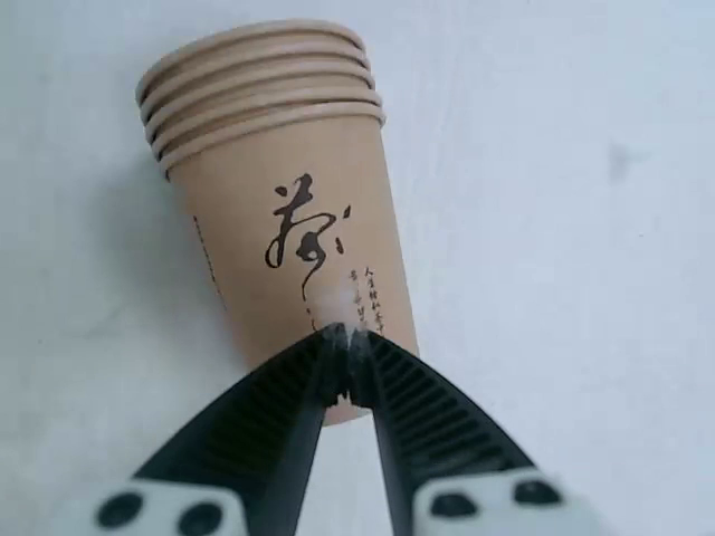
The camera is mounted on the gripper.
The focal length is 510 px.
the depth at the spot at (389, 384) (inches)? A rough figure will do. 4 inches
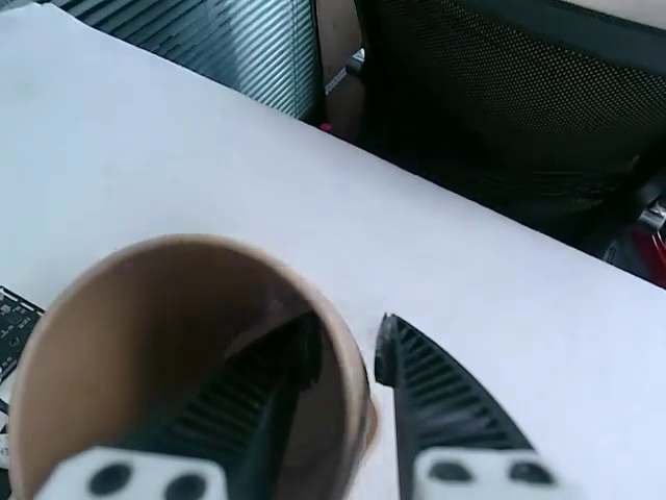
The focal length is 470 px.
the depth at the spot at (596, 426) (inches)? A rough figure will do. 14 inches
